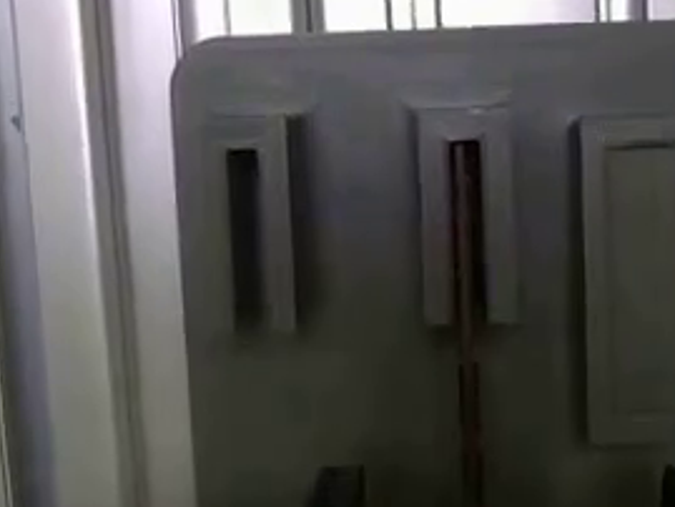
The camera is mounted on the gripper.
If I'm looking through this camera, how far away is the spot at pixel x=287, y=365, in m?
0.186 m
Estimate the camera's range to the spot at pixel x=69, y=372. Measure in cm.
19.7 cm
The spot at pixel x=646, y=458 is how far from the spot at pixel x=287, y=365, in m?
0.069 m
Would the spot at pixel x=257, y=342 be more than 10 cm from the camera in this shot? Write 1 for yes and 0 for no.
1
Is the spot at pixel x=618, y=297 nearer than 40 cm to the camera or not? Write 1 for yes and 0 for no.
1
